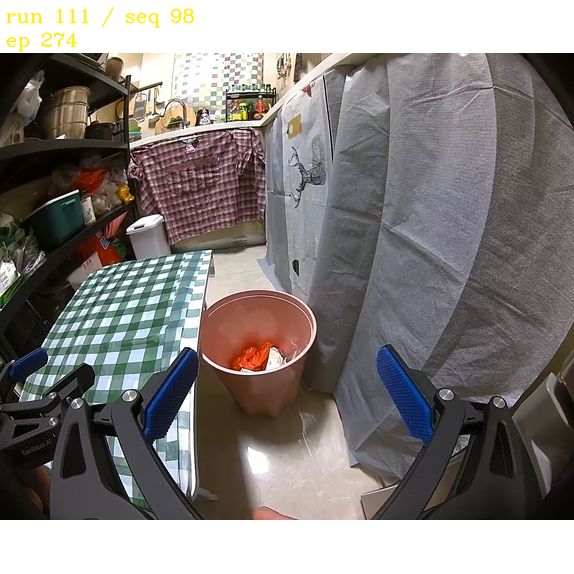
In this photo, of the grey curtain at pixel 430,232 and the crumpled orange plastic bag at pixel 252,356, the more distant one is the crumpled orange plastic bag.
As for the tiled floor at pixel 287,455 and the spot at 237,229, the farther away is the spot at 237,229.
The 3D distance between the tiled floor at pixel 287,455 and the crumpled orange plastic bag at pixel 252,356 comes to 11.1 in.
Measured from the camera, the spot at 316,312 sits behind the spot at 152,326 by 3.8 in.
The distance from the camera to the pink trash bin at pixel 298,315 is 19.9 in.
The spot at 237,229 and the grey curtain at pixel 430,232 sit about 51.3 in from each other.
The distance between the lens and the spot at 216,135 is 38.6 in.
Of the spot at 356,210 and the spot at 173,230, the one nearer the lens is the spot at 356,210.
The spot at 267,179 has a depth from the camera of 42.6 in.
